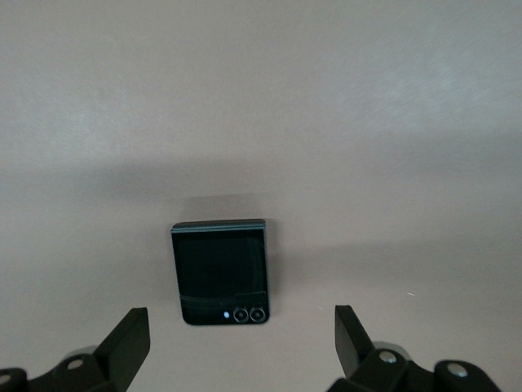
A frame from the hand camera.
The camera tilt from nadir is 11 degrees.
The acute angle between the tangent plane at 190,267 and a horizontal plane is 4 degrees.
